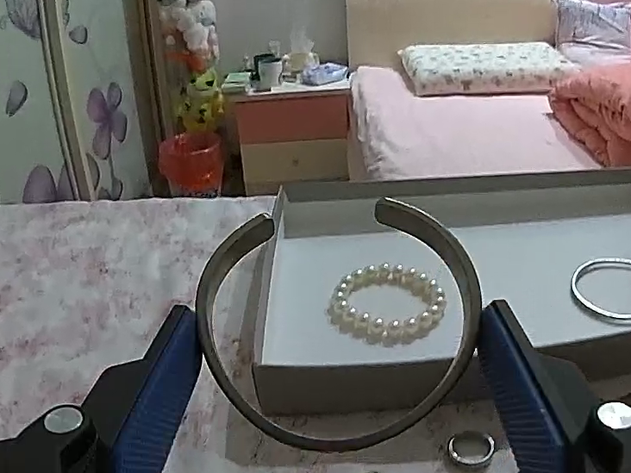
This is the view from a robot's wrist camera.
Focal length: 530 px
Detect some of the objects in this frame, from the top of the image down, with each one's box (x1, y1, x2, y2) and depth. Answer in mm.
white patterned pillow: [400, 42, 576, 96]; 1863 mm
red trash bin: [159, 132, 224, 198]; 1980 mm
white pearl bracelet: [328, 263, 447, 344]; 307 mm
silver ring: [446, 431, 497, 472]; 216 mm

